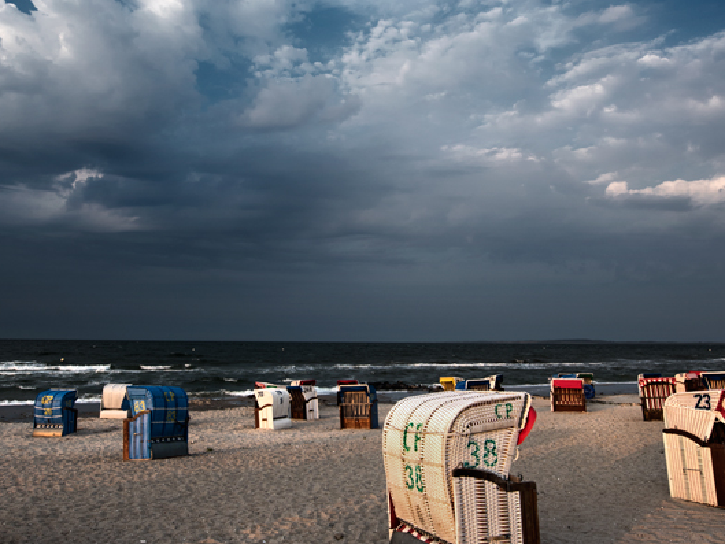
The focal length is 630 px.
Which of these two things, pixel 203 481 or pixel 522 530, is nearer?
pixel 522 530

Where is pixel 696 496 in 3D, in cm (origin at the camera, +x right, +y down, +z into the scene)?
(499, 337, 986)

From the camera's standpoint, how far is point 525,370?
6511cm

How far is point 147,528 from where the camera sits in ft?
29.5

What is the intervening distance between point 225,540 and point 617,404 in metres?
26.3

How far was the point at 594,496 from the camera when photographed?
35.0 ft

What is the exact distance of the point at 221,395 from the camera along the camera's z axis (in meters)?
38.9

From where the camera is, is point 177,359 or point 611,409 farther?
point 177,359

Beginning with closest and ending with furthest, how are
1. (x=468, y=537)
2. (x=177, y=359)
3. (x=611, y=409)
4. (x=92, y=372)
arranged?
(x=468, y=537) → (x=611, y=409) → (x=92, y=372) → (x=177, y=359)

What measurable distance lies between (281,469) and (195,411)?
16.9 m

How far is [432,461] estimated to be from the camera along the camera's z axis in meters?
5.96

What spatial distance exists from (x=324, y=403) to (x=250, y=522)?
2590cm

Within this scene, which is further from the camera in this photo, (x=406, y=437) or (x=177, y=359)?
(x=177, y=359)

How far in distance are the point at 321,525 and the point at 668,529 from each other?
4.60m

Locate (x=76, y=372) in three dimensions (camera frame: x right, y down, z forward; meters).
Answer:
(-26.35, 9.24, 57.05)

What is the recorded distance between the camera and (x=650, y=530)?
8513 millimetres

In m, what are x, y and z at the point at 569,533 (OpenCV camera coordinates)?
(2.67, 3.41, 8.52)

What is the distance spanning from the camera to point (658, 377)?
22926 millimetres

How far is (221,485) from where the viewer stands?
12.1 m

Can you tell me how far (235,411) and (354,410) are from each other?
31.4ft

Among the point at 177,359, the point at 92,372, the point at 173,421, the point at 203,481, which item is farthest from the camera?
the point at 177,359

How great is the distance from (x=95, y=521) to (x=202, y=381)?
134 feet

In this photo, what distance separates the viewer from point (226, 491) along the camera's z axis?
37.9 ft
